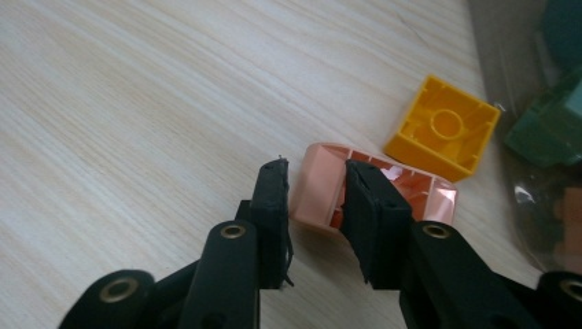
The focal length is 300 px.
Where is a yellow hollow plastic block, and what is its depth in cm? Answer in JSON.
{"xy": [444, 128], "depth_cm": 12.2}
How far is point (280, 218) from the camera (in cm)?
7.3
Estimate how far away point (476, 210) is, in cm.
12.7
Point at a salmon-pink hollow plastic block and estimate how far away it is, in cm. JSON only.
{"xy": [319, 189], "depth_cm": 9.7}
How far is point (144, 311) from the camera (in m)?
0.053
